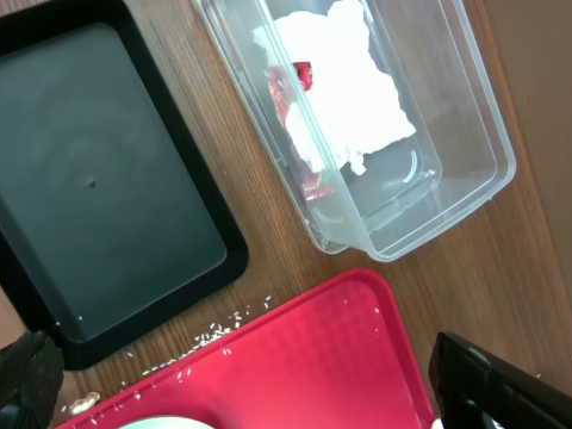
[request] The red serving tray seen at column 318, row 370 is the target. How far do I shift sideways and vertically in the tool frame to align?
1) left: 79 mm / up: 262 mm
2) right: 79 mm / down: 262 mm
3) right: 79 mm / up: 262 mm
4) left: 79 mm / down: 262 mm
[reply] 2
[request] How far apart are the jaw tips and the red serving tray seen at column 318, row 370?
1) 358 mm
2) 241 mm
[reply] 1
